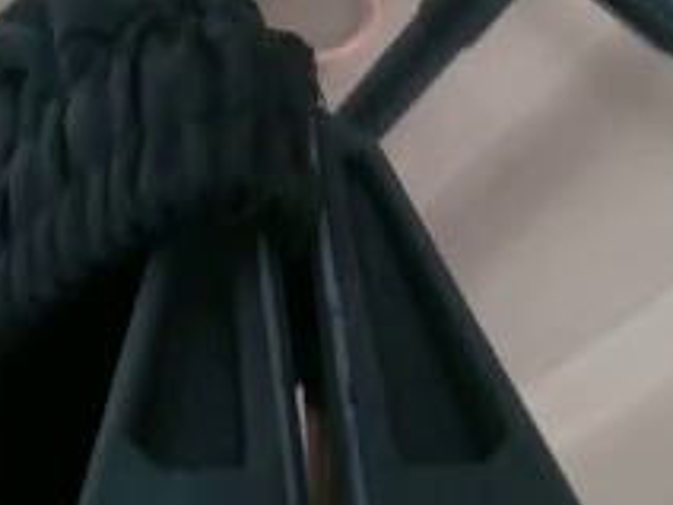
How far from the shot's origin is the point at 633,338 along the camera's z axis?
0.715 metres

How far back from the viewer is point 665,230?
0.657 m

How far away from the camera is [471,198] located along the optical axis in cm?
70.3

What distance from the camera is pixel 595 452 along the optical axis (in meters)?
0.792

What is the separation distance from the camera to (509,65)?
2.054 feet

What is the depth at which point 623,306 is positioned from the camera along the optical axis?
2.297 feet

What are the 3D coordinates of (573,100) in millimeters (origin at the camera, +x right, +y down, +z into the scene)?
(138, -91, 628)

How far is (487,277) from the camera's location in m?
0.730

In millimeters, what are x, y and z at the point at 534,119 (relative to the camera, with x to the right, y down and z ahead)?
(119, -82, 646)

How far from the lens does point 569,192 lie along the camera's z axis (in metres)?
0.672

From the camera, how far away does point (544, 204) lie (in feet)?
2.246
